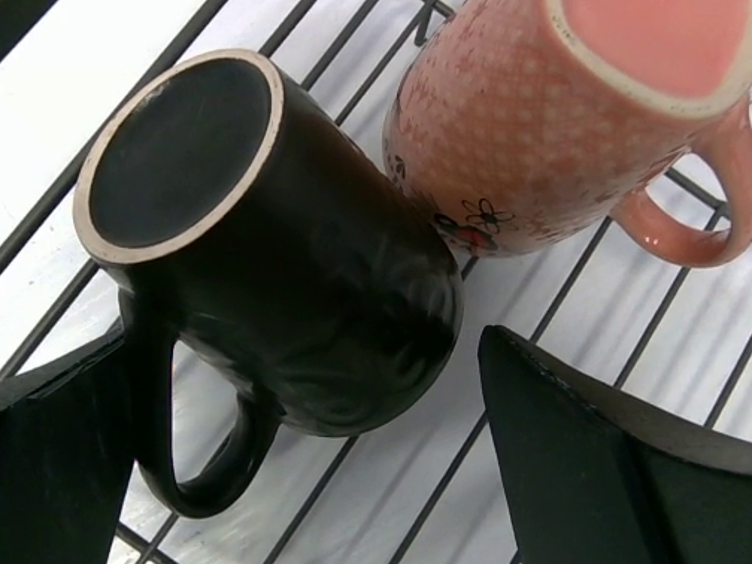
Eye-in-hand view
Operator: please estimate depth for the pink mug at (582, 84)
Round it.
Robot: 10 cm
Operator: Does the width of the dark brown mug at (269, 248) exceed 3 cm?
Robot: Yes
Operator: The dark brown mug at (269, 248) — real length? Round it.
Robot: 9 cm
Operator: Guess how far the dark brown mug at (269, 248) is from the lens. Round it.
Robot: 10 cm
